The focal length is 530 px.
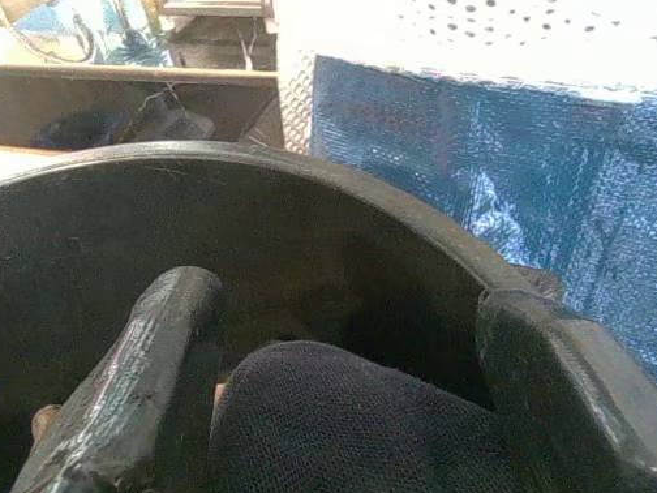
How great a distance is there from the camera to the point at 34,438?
10.26 inches

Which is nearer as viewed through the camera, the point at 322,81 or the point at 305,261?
the point at 305,261

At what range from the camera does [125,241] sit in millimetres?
225

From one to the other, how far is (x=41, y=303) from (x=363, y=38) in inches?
7.62

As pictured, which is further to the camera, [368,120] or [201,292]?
[368,120]

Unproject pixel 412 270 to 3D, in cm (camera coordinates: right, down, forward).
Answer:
(2.5, 0.7, 15.7)

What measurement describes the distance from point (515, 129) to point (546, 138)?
1.5cm

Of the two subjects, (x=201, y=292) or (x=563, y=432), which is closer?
(x=563, y=432)

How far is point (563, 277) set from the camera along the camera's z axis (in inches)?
11.48

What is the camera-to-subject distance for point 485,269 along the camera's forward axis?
0.132 metres

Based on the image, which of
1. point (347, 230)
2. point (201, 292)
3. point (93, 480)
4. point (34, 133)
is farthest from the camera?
point (34, 133)

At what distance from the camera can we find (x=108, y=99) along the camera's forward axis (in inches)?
19.30

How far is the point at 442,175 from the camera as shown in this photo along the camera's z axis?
0.972 ft

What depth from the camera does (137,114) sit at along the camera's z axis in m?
0.488

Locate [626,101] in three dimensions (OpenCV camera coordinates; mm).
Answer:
(120, -59, 216)

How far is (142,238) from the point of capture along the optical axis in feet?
0.733

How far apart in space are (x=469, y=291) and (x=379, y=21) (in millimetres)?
149

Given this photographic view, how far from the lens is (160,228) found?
0.721ft

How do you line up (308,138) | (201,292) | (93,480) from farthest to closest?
(308,138) > (201,292) > (93,480)

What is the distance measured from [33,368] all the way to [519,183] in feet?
0.861

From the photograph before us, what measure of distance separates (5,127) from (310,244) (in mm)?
532

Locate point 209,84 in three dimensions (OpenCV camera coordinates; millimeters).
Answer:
(-99, -135, 432)

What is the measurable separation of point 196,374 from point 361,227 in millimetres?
103
